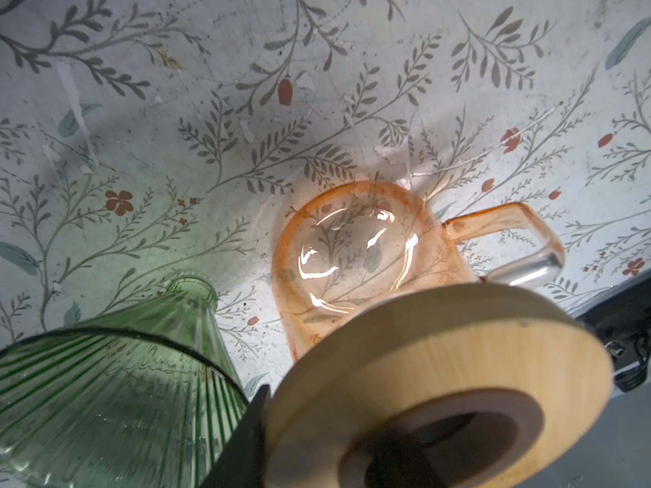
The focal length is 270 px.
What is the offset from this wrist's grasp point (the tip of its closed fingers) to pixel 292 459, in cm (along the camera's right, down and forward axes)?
(-0.5, -0.2, -2.7)

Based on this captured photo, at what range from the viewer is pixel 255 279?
0.171 meters

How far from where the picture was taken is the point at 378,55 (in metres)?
0.133

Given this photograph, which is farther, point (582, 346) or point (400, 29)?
point (400, 29)

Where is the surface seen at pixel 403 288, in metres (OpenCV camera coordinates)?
(0.052, 0.028, 0.187)

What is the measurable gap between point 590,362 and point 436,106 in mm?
122

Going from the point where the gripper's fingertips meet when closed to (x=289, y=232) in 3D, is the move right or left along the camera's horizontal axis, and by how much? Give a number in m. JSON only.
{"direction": "left", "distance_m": 0.018}

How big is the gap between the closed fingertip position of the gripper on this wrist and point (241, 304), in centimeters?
9.9

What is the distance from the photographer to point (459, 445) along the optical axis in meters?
0.091

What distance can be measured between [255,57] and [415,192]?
10.6cm

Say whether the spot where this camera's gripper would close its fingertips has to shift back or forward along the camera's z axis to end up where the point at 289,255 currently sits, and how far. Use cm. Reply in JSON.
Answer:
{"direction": "forward", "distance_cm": 7.3}

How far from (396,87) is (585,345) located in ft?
0.407

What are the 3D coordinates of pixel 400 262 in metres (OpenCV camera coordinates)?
(0.049, 0.011, 0.180)

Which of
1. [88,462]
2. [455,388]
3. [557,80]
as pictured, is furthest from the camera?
[557,80]

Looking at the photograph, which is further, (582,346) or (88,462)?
(88,462)

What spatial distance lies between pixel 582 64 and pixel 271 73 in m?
0.162

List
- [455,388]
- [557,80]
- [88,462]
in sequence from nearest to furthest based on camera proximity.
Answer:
[455,388], [88,462], [557,80]

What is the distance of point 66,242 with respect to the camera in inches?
5.79

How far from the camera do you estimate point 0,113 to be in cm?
12.1

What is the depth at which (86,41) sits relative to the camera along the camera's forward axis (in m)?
0.115

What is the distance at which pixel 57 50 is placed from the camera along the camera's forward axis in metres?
0.115

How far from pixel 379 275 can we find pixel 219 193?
109 mm

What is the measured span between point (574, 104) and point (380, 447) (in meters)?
0.192

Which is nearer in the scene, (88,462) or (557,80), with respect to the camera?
(88,462)

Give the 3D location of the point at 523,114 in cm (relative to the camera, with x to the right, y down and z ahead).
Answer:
(10.8, -6.7, 15.3)

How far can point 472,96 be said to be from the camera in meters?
0.146

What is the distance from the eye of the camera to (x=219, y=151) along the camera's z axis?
0.140m
